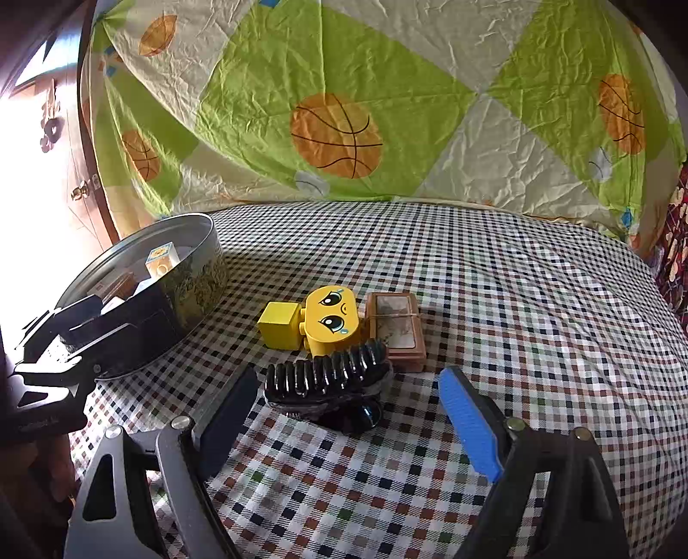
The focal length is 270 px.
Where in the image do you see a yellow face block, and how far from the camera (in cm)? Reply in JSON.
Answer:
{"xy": [318, 323], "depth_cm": 18.1}

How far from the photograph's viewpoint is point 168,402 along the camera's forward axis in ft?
0.534

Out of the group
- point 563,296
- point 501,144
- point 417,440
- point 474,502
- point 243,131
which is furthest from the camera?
point 243,131

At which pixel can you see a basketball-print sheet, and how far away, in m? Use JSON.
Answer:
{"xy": [336, 133], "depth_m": 0.376}

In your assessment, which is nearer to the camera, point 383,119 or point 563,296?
point 563,296

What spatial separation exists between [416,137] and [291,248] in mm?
262

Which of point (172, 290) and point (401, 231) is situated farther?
point (401, 231)

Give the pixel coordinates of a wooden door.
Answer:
(82, 185)

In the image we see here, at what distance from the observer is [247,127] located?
38.8 centimetres

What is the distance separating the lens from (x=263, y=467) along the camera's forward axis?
12.7 cm

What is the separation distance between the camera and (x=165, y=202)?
517 millimetres

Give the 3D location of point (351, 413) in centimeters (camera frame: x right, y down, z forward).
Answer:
(0.3, 6.5, 13.7)

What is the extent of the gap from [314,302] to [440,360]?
10.4 centimetres

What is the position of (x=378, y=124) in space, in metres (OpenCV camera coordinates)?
(0.049, -0.272, 0.351)

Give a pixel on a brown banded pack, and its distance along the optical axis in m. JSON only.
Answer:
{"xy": [398, 327], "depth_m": 0.191}

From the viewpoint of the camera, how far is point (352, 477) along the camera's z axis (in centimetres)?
12.2

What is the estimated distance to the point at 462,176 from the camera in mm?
375

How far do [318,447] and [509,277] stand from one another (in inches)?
10.01

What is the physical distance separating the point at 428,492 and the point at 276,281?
246 millimetres

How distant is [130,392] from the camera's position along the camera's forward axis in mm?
167

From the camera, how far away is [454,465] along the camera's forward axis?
0.119m
